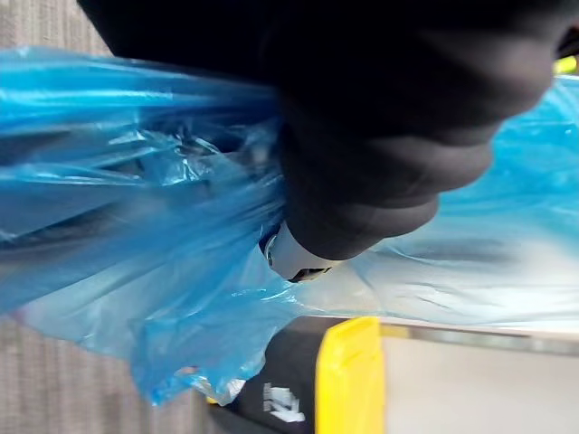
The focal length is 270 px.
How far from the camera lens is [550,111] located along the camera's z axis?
118 mm

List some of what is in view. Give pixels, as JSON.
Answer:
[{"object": "blue bag", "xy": [136, 235]}]

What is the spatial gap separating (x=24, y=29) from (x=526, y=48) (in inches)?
28.54

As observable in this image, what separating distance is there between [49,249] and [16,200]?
1.21 inches

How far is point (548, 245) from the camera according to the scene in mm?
151

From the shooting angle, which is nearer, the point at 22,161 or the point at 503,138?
the point at 22,161

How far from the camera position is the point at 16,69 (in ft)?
0.25

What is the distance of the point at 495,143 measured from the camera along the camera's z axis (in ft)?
0.41

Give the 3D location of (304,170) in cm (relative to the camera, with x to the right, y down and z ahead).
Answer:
(0.2, -1.5, 7.5)

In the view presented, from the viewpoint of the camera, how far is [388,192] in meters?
0.07

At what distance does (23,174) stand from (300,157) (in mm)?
96

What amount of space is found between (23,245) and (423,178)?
0.16 meters

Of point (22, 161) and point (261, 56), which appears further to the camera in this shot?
point (22, 161)

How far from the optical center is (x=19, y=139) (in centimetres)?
8.5

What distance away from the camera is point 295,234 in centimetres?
9.5

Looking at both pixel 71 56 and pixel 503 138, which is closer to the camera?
pixel 71 56

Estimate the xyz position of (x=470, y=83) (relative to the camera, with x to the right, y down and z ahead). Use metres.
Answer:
(0.027, -0.022, 0.042)

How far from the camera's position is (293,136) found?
0.07 m
